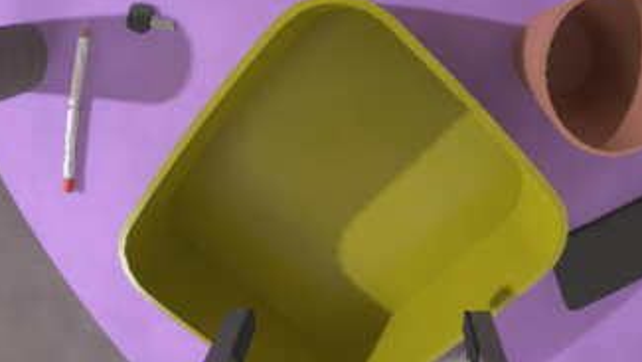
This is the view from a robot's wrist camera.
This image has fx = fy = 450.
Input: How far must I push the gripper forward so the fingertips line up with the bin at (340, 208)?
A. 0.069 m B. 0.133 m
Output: B
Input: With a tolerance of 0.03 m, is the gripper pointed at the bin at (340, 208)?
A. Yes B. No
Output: A
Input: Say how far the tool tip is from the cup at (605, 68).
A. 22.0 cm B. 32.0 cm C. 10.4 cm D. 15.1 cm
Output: A
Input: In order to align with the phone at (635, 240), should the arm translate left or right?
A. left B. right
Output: B
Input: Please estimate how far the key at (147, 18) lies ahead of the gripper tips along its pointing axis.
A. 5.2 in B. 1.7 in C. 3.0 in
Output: A
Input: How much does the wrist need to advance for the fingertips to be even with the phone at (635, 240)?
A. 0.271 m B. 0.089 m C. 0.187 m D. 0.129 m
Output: D
